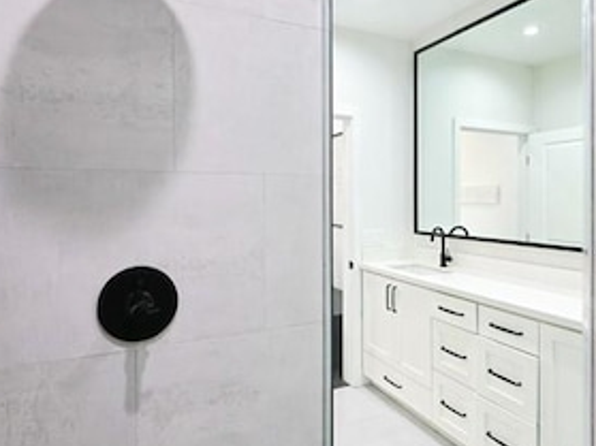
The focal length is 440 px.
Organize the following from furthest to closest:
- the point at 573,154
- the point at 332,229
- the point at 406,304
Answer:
1. the point at 406,304
2. the point at 332,229
3. the point at 573,154

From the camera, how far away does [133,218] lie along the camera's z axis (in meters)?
0.98

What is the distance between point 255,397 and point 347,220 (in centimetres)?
92

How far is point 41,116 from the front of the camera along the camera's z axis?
35.0 inches

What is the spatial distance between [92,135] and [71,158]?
69 millimetres

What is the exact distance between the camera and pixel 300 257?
1191 millimetres

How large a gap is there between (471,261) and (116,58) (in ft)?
4.88

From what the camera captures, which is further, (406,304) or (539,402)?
(406,304)

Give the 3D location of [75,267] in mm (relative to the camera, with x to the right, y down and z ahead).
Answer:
(-494, 94, 938)

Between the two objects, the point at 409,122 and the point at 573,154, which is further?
the point at 409,122

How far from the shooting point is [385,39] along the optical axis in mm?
1830

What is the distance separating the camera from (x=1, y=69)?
85 cm

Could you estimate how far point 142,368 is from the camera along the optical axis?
3.30 ft

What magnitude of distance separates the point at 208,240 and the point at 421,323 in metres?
1.07

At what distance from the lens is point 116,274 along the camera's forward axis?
972 millimetres

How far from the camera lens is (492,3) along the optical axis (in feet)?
4.75

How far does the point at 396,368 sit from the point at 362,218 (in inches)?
25.1

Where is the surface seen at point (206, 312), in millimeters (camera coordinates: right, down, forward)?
(-232, 213, 1069)

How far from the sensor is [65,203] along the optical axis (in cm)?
92

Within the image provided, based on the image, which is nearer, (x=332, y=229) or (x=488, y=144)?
(x=332, y=229)

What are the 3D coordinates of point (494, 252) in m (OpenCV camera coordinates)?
(0.66, 0.09, 1.54)

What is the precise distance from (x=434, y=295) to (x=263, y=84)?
1.08 meters

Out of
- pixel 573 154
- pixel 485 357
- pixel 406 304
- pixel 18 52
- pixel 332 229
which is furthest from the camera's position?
pixel 406 304
